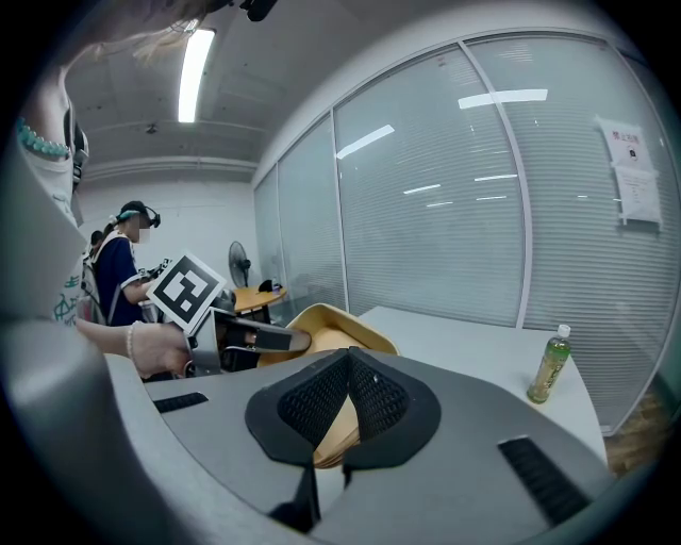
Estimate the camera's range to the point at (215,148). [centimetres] About 191.0 cm.
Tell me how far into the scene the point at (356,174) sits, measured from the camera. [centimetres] About 99.5 cm.
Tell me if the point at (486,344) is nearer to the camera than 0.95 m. Yes.
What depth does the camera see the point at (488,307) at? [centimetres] About 59.9 cm.
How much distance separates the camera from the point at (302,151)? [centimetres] About 136.2 cm.
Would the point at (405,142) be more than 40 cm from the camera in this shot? Yes.
